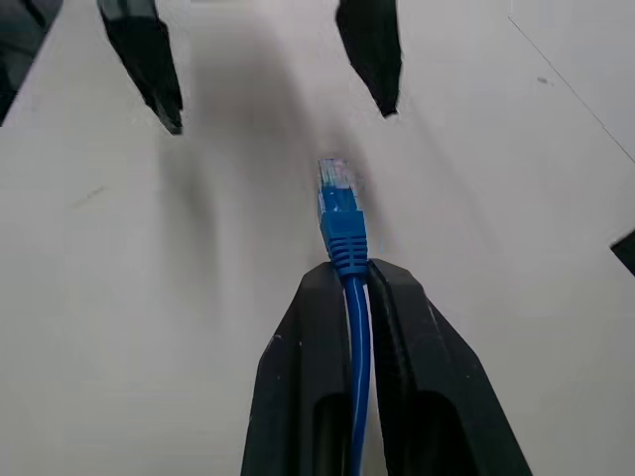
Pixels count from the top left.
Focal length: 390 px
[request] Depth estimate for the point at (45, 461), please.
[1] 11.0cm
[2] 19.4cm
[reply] [1] 11.0cm
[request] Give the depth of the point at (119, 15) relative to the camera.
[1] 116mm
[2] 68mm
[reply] [1] 116mm
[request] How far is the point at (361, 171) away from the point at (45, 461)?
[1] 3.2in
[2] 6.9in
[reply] [2] 6.9in
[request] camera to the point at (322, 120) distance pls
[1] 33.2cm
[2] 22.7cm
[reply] [2] 22.7cm
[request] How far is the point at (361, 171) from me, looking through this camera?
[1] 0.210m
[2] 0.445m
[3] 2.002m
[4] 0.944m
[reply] [1] 0.210m
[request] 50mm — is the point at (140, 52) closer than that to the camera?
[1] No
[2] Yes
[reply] [1] No
